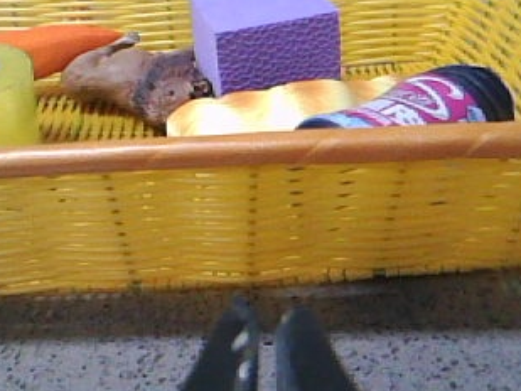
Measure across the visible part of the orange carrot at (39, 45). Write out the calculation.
Physical size ≈ 2.8 cm
Opposite edges: (37, 26), (43, 77)
Size in the image = √((43 − 37)² + (77 − 26)²) = 51 px
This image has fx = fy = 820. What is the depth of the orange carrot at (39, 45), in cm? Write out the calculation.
Depth = focal length × physical size ÷ size in the image = 820 × 2.8 ÷ 51 = 45.0 cm
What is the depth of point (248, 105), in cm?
33.7
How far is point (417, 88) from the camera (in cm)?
29.9
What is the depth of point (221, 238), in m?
0.26
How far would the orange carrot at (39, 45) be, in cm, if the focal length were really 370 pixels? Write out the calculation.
Depth = focal length × physical size ÷ size in the image = 370 × 2.8 ÷ 51 = 20.3 cm
